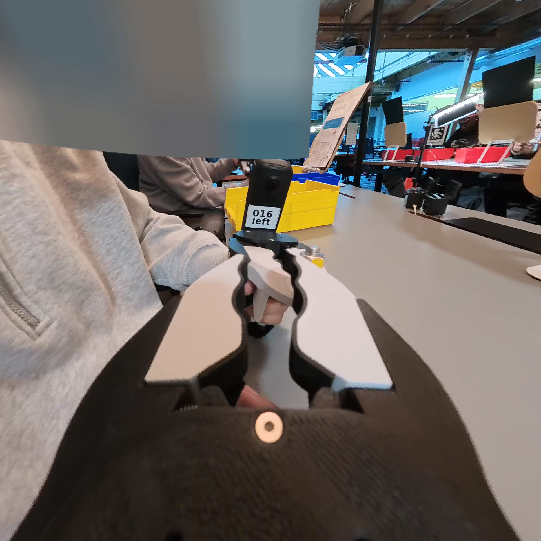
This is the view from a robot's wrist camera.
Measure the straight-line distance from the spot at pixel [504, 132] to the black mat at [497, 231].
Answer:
It comes to 1691 millimeters.
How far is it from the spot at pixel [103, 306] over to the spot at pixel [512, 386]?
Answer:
roughly 405 millimeters
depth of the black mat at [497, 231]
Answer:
About 542 millimeters from the camera.
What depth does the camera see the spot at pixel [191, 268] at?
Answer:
The camera is 323 millimeters from the spot at pixel [191, 268].
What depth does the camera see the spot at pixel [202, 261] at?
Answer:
I'd say 323 millimeters.
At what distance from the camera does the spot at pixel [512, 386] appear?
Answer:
It's about 211 millimeters away.
